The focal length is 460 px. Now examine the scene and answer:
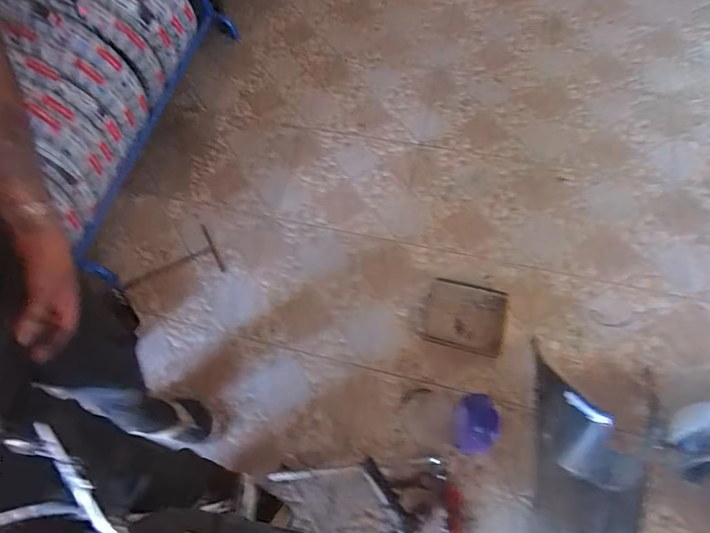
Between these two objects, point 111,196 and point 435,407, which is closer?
point 435,407

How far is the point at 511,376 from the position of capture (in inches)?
47.82

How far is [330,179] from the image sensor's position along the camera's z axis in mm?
1535

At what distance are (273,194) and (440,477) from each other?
0.970 metres

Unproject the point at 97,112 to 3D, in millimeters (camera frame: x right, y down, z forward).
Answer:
(-697, -417, 1216)

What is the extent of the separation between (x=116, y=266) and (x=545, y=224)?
4.311ft

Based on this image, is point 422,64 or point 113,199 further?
point 422,64

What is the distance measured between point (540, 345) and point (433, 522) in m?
0.522

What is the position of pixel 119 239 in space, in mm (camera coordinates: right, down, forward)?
(-740, -86, 1415)

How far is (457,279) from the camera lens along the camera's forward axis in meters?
1.352

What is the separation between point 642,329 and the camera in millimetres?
1276

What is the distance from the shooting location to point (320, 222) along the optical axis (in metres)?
1.467

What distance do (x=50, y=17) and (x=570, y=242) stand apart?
154.2 cm

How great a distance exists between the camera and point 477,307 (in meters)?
1.304

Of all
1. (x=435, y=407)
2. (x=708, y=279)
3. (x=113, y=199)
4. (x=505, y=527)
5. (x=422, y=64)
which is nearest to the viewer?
(x=505, y=527)

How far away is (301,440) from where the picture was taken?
3.839 ft

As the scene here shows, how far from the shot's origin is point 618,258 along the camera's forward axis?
4.471 feet

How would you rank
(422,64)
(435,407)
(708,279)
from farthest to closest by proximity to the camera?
(422,64), (708,279), (435,407)

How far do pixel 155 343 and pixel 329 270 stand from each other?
1.766ft

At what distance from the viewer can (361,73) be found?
1.755 m

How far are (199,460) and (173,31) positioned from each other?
1272 mm

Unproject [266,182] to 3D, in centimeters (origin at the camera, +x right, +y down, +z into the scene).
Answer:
(-30.0, -28.2, 154.8)

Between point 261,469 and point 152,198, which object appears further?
point 152,198
